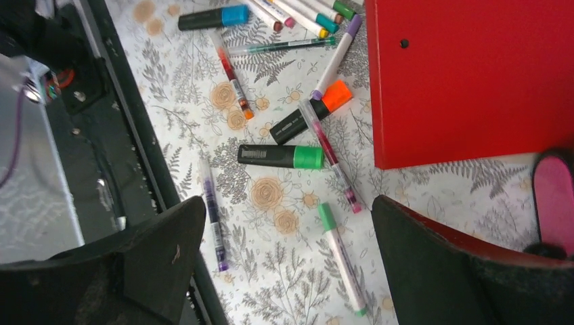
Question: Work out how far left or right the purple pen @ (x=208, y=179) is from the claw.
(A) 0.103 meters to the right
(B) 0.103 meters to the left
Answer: B

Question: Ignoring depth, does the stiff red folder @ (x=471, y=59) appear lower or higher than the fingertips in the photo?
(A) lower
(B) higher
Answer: B

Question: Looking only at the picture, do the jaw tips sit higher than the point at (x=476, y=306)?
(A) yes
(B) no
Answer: A

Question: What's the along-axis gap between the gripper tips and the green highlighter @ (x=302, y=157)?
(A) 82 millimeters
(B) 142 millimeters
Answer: B

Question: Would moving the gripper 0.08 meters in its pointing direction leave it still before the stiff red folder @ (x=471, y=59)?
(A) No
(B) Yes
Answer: B

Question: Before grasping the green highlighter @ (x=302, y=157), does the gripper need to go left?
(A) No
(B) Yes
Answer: A

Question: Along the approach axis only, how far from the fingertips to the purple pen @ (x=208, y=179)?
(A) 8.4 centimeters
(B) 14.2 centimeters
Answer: B

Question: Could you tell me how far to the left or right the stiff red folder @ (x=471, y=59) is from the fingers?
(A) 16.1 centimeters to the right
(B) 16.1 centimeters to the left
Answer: A

